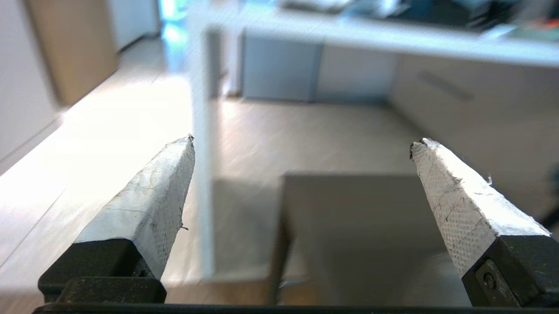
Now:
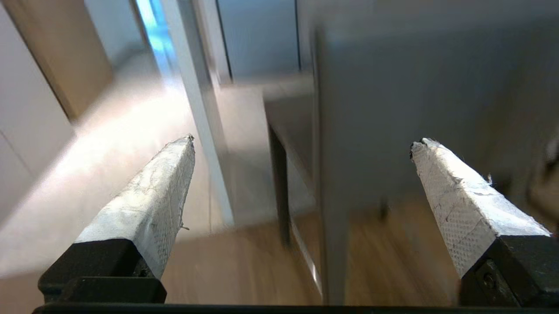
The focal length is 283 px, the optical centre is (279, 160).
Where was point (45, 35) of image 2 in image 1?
[53, 8]
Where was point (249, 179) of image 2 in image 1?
[239, 219]
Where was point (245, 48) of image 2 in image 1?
[261, 65]
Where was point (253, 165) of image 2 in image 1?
[246, 203]
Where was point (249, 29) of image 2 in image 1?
[270, 47]
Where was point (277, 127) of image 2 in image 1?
[297, 231]
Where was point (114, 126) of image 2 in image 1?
[106, 119]
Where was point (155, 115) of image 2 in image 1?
[153, 116]
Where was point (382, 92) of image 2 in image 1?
out of view
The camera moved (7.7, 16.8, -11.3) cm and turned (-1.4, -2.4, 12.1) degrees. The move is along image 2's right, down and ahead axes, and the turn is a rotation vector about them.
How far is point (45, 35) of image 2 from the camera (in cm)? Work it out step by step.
Same point in image 1: (53, 8)
Lens distortion: small
Corrected for the turn = (53, 8) rotated by (1.4, 2.4, -12.1) degrees = (43, 53)
Disparity in y = 53 − 35 = 18 px
Pixels from centre = 53 − 160 = -107 px
Depth = (focal length × move down − pixels from centre × move ahead) / disparity = (283 × 16.8 − (-107) × (-11.3)) / 18 = (4754.4 − 1209.1) / 18 = 3545.3 / 18 = 197.0 cm
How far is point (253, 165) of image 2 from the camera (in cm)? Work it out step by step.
Same point in image 1: (246, 203)
Lens distortion: small
Corrected for the turn = (246, 203) rotated by (1.4, 2.4, -12.1) degrees = (267, 201)
Disparity in y = 201 − 165 = 36 px
Pixels from centre = 201 − 160 = 41 px
Depth = (focal length × move down − pixels from centre × move ahead) / disparity = (283 × 16.8 − 41 × (-11.3)) / 36 = (4754.4 − (-463.3)) / 36 = 5217.7 / 36 = 144.9 cm
